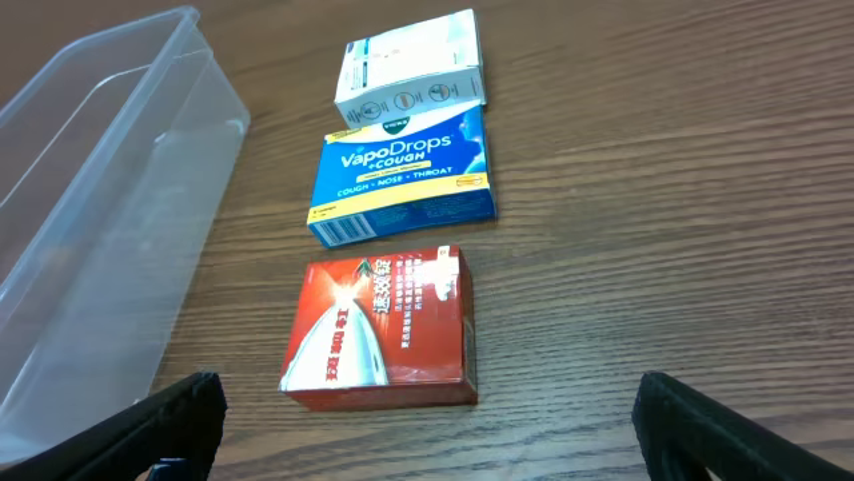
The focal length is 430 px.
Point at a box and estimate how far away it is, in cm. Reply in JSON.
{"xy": [380, 346], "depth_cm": 19.7}
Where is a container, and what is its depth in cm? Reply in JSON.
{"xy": [126, 120], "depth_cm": 25.0}
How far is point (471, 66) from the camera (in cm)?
29.4
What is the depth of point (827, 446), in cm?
15.9
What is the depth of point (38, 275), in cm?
19.4
